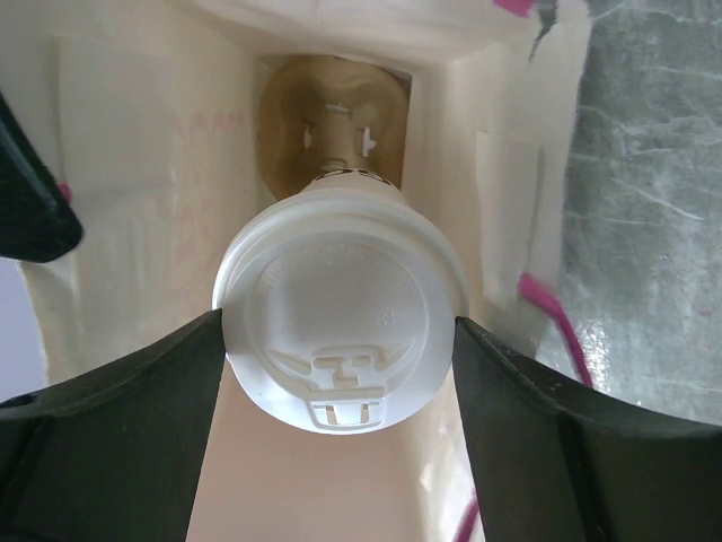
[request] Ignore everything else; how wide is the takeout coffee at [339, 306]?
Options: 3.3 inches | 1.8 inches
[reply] 3.3 inches
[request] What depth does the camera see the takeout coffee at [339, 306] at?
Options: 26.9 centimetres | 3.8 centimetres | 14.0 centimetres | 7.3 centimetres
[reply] 14.0 centimetres
